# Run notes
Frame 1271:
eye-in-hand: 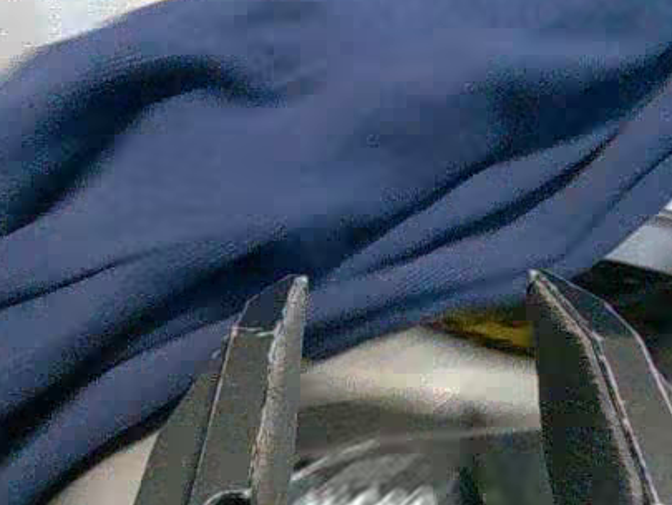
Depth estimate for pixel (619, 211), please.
~14.7 cm.

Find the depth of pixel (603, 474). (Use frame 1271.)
~7.5 cm.

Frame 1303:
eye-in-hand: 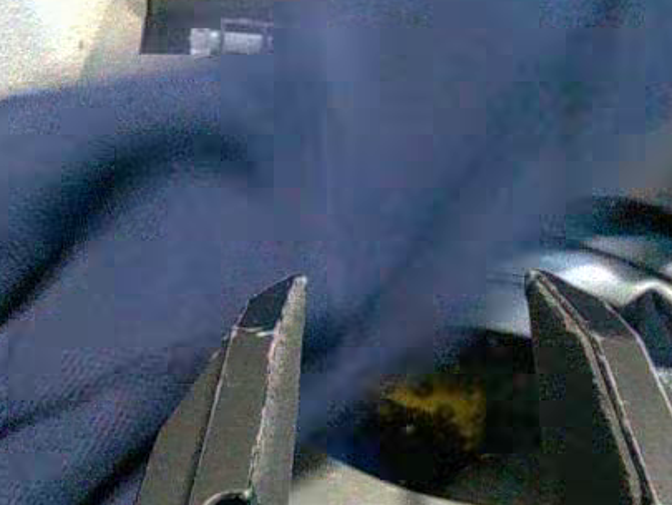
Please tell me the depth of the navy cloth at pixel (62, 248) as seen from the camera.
~12.2 cm.

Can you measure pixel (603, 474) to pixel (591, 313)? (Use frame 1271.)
~2.3 cm.

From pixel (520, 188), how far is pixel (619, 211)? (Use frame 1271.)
~2.2 cm.

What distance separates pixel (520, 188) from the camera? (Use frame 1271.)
~14.7 cm.

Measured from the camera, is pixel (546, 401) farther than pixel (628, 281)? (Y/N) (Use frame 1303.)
N.

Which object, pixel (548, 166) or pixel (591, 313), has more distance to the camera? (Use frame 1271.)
Pixel (548, 166).

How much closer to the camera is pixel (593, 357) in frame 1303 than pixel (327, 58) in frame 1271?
5.9 cm.

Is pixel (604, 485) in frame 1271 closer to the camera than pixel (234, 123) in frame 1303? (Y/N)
Y.

